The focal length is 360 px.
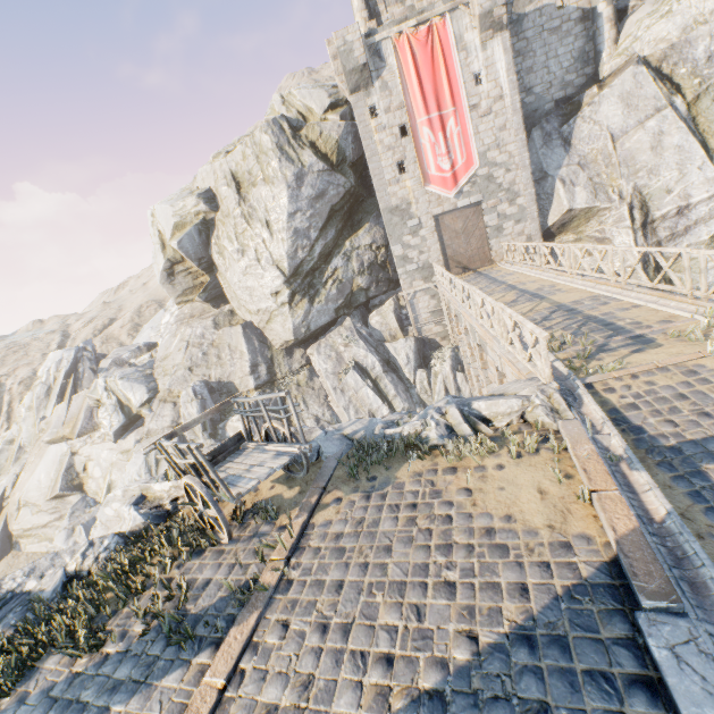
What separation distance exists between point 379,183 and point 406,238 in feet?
12.2

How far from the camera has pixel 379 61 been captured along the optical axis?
20571mm

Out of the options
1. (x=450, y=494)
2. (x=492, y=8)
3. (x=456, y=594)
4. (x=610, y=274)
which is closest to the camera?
(x=456, y=594)

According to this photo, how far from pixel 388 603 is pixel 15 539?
1288 inches

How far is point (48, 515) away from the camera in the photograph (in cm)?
2454

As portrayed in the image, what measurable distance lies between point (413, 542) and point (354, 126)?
83.4ft

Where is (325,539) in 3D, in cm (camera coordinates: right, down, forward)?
(-44, 254, 503)

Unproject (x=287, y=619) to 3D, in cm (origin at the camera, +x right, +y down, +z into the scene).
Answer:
(-78, 294, 405)

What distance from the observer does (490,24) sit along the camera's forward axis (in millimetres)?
19401

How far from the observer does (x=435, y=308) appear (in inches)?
966

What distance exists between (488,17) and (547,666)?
1047 inches

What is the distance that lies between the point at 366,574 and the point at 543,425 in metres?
3.67

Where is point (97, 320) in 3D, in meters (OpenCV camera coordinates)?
(-36.55, -5.10, 50.91)

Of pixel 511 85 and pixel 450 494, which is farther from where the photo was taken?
pixel 511 85

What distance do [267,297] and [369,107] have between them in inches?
518

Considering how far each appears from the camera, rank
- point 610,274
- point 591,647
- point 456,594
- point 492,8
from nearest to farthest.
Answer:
1. point 591,647
2. point 456,594
3. point 610,274
4. point 492,8

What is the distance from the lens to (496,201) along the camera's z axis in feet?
72.5

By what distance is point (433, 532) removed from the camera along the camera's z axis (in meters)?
4.58

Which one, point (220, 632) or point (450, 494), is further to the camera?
point (450, 494)

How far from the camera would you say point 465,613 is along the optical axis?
3.53 m

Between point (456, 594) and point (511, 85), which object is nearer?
point (456, 594)

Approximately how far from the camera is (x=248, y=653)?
3.82 meters

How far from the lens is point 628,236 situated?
20.2 metres
